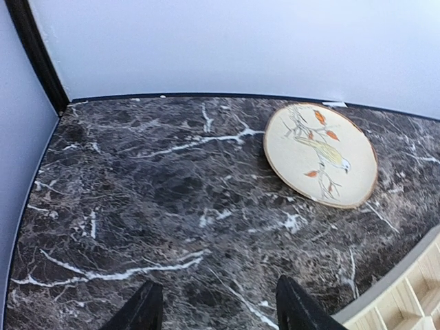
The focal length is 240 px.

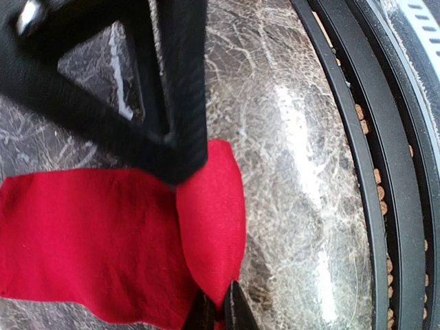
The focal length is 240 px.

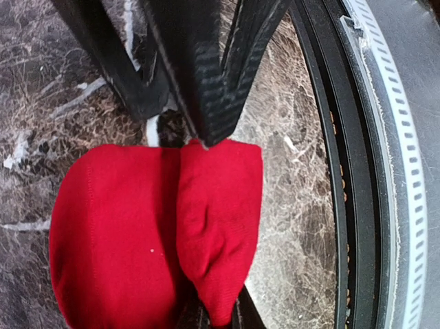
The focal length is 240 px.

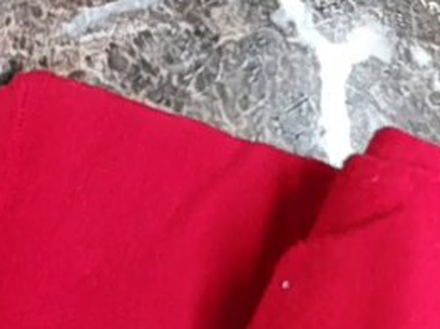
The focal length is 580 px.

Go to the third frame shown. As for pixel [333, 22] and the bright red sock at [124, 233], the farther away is pixel [333, 22].
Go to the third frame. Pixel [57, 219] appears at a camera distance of 79 mm.
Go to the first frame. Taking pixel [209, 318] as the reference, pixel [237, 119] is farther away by 167 mm.
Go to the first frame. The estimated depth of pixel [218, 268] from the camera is 261 mm.
